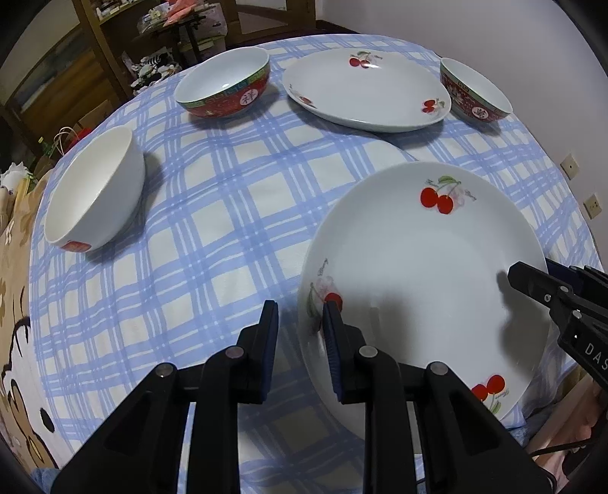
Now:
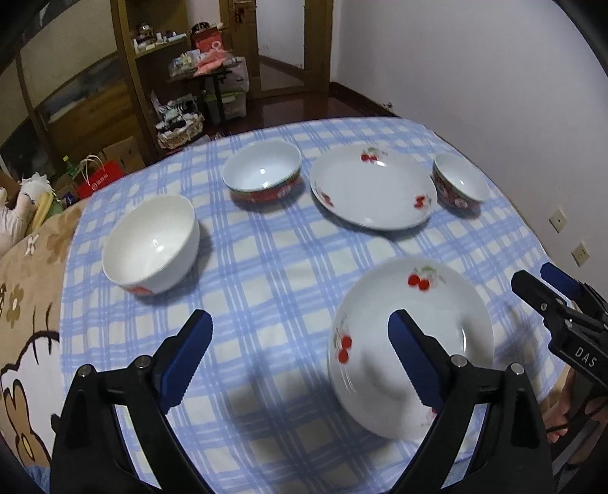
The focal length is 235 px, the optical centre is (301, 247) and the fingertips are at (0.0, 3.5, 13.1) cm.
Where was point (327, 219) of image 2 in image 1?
[308, 123]
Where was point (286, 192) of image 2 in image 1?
[251, 98]
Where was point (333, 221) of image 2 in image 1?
[316, 125]
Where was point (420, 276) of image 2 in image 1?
[437, 190]
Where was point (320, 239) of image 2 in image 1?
[298, 146]
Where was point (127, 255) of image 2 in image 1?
[70, 211]
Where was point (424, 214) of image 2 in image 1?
[437, 117]
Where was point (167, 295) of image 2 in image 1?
[114, 248]
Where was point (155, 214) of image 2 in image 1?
[100, 156]
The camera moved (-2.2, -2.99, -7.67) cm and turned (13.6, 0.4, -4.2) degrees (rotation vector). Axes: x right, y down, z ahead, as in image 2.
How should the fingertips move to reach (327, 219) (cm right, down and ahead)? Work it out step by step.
Match in image 1: (308, 123)
Lens distortion: too large to triangulate
Estimated depth ≈ 30.1 cm
Right of the camera = (x − centre x) × depth ÷ focal length = (327 − 301) × 30.1 ÷ 235 = 3.3 cm
Down from the camera = (y − centre y) × depth ÷ focal length = (219 − 247) × 30.1 ÷ 235 = -3.6 cm
Offset = (right, down, depth) − fingertips = (3.3, -3.6, 30.1) − (0.0, 3.5, 13.1) = (3.3, -7.1, 17.0) cm
Would the fingertips close on that exact spot? no
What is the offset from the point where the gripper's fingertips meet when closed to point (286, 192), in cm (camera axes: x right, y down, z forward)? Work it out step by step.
Match in image 1: (251, 98)
Lens distortion: too large to triangulate
Estimated depth ≈ 30.4 cm
Right of the camera = (x − centre x) × depth ÷ focal length = (286 − 301) × 30.4 ÷ 235 = -1.9 cm
Down from the camera = (y − centre y) × depth ÷ focal length = (192 − 247) × 30.4 ÷ 235 = -7.1 cm
Offset = (right, down, depth) − fingertips = (-1.9, -7.1, 30.4) − (0.0, 3.5, 13.1) = (-1.9, -10.6, 17.3) cm
Would the fingertips close on that exact spot? no
